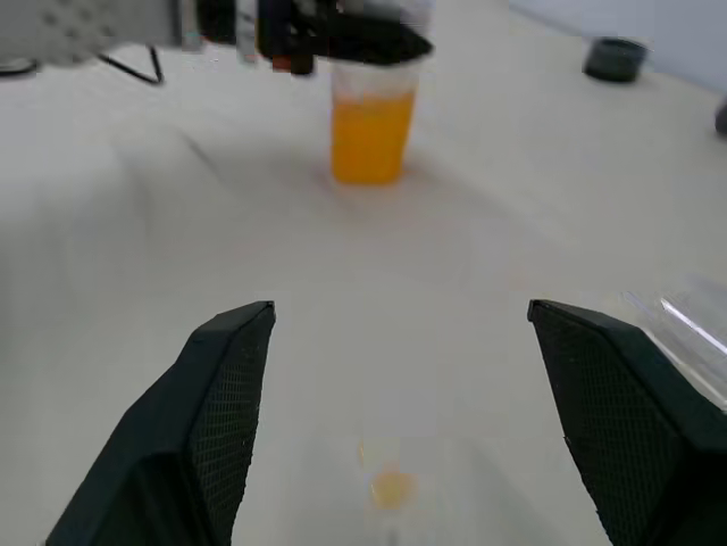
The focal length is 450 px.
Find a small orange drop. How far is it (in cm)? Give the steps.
Pixel: (390, 490)
Endpoints: (370, 490), (414, 490)
Size in pixels = 414 - 370 = 44 px
Physical size ≈ 1.8 cm
Depth = focal length · physical size / size in pixels = 450 · 1.8 / 44 = 18.4 cm
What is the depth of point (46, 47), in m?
0.243
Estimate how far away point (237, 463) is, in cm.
7.5
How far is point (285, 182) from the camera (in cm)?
34.3
